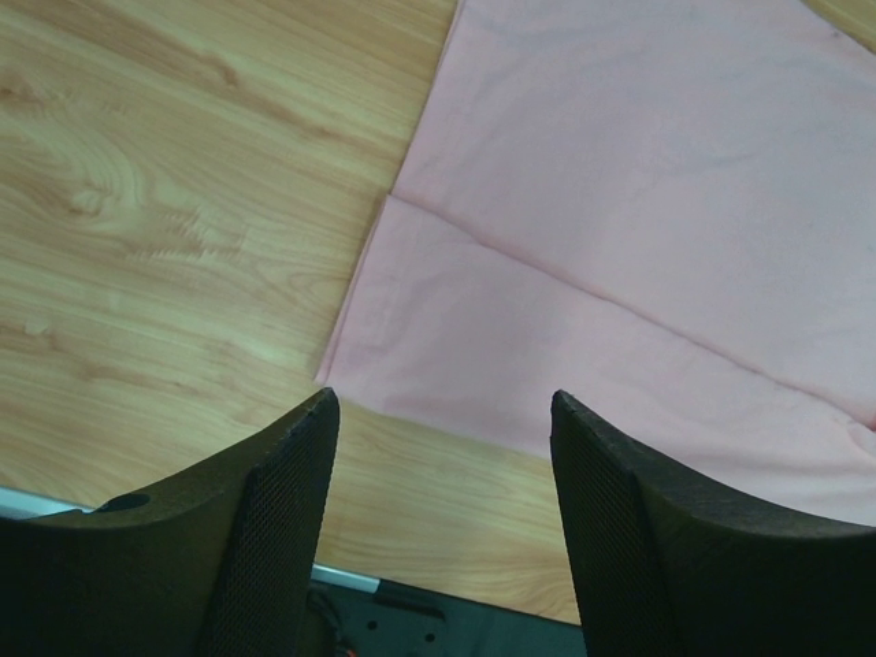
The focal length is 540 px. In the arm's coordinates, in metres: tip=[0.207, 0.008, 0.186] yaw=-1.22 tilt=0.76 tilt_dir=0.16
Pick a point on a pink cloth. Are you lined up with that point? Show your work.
Pink cloth: at (627, 222)
Where the gripper would land if it went straight down: (393, 330)
Error right in the image ~ 0.149 m
Error up in the image ~ 0.067 m
Image right, in the arm's axes = (cos(yaw), sin(yaw)) = (cos(-1.22), sin(-1.22)) = (0.344, -0.939)
Image up, in the arm's axes = (-sin(yaw), cos(yaw)) = (0.939, 0.344)
Move = error right * image right + error up * image up = 0.149 * (0.344, -0.939) + 0.067 * (0.939, 0.344) = (0.114, -0.117) m
New position = tip + move = (0.207, 0.008) + (0.114, -0.117) = (0.321, -0.109) m
Length of the move = sqrt(0.114**2 + (-0.117)**2) = 0.163 m
Lined up (within 0.02 m)? 0.163 >= 0.02, so no
